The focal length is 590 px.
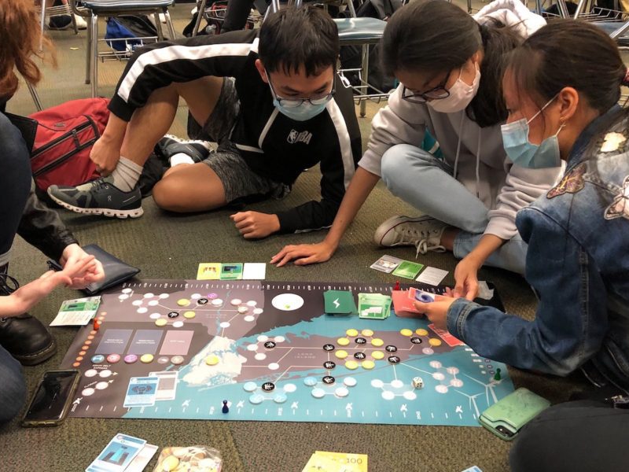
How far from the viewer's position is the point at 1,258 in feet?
3.97

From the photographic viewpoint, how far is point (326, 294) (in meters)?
1.39

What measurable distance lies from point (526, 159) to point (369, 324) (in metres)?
0.48

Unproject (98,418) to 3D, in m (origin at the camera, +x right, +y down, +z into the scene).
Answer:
(-0.38, 0.32, 1.04)

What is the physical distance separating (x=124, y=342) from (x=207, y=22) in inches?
117

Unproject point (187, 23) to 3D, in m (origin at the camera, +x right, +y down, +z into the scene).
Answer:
(-1.09, -1.82, 5.05)

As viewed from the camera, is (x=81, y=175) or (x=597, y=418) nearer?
(x=597, y=418)

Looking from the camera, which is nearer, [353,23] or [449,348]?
[449,348]

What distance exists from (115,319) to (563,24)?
1.04 metres

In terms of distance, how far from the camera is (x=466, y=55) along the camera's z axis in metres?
1.26

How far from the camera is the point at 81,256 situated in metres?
1.20

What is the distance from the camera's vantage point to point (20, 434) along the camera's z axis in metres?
1.01

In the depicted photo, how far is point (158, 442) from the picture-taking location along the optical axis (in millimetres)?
993

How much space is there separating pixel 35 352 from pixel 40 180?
0.83 metres

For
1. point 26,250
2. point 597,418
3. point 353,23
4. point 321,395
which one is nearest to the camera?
point 597,418

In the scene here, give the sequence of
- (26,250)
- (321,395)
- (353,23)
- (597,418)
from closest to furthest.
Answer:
1. (597,418)
2. (321,395)
3. (26,250)
4. (353,23)

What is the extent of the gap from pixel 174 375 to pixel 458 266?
0.68m

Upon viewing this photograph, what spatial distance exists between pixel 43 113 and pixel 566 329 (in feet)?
5.65

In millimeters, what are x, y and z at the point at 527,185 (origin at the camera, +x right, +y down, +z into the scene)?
(494, -118, 1391)

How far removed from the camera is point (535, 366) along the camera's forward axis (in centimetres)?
104

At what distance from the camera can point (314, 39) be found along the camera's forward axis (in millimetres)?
1426

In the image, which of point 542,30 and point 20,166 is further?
point 20,166

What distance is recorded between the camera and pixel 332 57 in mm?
1484
